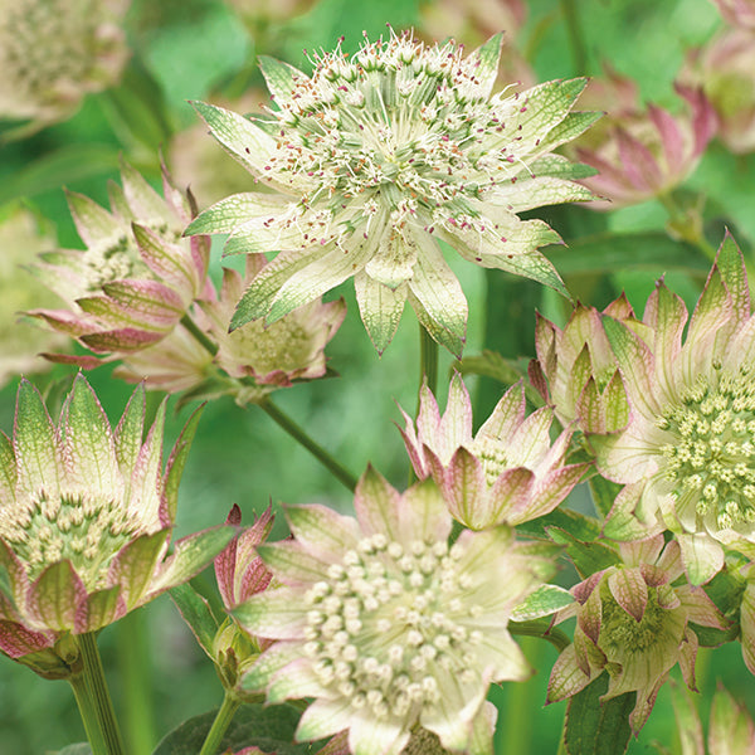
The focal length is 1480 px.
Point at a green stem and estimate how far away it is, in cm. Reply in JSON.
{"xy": [308, 443], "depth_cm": 15.1}
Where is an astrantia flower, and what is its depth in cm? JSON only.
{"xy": [397, 181], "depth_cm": 14.3}
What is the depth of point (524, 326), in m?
0.183
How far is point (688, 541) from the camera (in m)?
0.125
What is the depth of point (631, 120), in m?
0.197
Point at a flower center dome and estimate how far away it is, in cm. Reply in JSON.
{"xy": [391, 624], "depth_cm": 12.3}
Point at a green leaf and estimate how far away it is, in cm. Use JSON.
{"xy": [239, 732], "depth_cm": 14.0}
